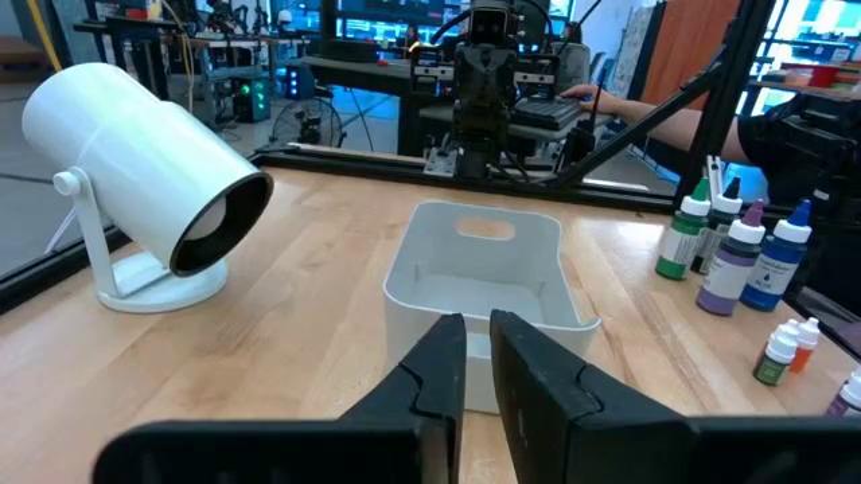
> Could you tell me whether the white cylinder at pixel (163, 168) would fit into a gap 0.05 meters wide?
no
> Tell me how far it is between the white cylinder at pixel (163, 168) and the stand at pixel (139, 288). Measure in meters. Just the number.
0.122
